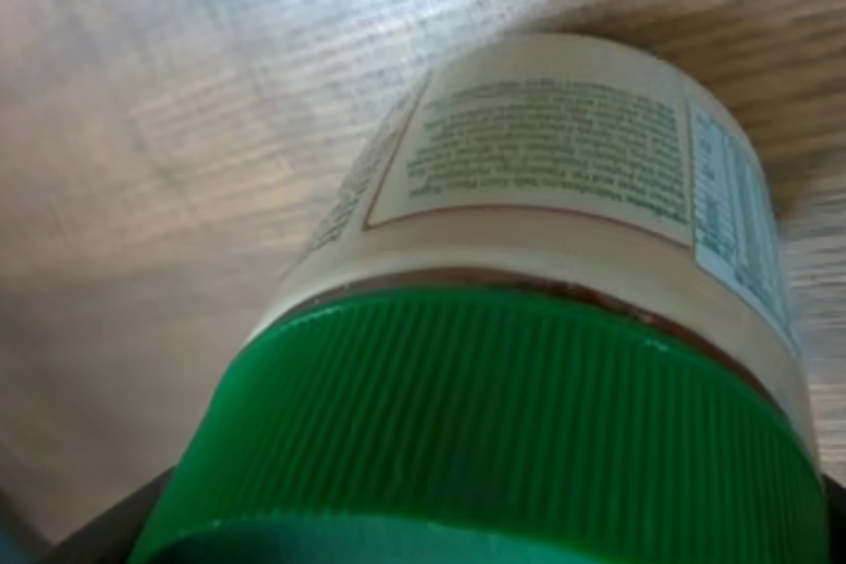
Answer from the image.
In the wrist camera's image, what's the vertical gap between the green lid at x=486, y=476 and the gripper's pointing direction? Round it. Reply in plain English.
Aligning the fingers with the green lid at x=486, y=476, as seen in the wrist camera, takes a vertical move of 3 cm up.

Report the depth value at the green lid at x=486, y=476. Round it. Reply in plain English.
The distance between the lens and the green lid at x=486, y=476 is 6 cm.

